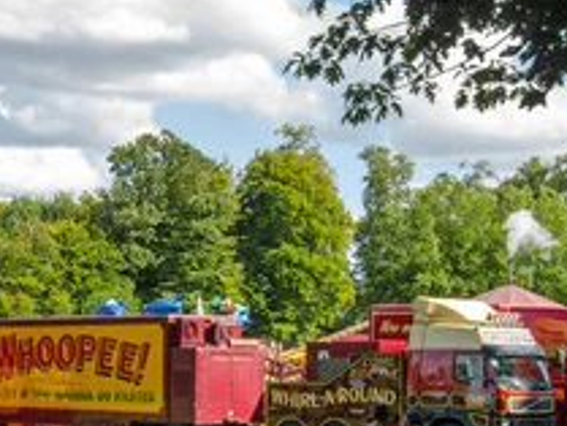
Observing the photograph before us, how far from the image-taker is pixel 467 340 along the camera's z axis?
3408cm

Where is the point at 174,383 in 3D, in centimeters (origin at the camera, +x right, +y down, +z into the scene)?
(-264, 418, 3788)

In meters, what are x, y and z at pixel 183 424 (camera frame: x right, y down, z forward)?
(-2.44, 5.16, 37.79)

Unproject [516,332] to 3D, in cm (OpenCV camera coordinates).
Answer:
(511, 264, 3506)

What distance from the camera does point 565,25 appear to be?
36.2ft

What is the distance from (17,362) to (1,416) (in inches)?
67.5

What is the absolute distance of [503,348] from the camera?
34123 mm

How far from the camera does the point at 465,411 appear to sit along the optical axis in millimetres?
33623

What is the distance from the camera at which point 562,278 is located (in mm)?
81723

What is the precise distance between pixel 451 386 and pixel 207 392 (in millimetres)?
6435

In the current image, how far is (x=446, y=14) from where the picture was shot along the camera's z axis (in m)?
10.9

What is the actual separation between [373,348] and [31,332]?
9.92 metres

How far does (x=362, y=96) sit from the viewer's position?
14.3 meters

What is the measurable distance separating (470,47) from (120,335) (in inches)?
1088

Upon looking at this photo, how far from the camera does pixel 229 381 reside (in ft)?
124

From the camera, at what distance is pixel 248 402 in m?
38.4
